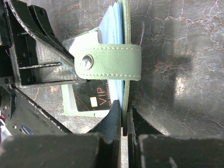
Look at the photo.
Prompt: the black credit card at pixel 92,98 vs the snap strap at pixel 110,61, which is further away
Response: the black credit card

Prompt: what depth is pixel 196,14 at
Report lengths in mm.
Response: 120 millimetres

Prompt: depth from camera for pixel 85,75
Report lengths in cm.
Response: 10.6 centimetres

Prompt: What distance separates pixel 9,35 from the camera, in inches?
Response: 7.7 inches

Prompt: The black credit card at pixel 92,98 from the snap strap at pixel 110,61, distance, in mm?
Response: 99 millimetres

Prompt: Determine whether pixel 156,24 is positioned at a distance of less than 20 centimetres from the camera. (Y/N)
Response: Y

